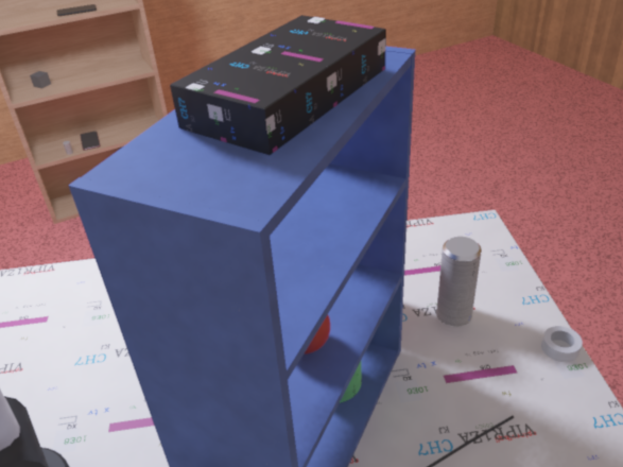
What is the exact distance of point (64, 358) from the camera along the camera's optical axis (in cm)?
89.2

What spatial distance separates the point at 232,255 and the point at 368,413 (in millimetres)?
447

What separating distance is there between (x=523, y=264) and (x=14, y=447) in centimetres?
76.9

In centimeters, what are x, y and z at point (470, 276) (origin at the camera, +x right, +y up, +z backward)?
(21.9, -5.9, -83.4)

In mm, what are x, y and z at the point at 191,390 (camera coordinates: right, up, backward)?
(-103, -135, -527)

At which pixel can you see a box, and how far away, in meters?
(279,82), 0.461 meters

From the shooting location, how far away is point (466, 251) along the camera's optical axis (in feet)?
2.705

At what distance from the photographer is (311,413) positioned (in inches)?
23.89

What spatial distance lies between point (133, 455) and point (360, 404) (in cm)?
29.0

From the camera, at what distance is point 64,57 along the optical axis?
2541 millimetres

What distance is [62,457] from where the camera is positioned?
72.1cm

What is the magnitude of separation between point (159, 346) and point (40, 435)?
0.394 metres

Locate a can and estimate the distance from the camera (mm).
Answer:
[457,280], 837 mm

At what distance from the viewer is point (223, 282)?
42.0 cm

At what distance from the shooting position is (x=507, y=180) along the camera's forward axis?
277.3 centimetres

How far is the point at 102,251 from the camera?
46.2cm
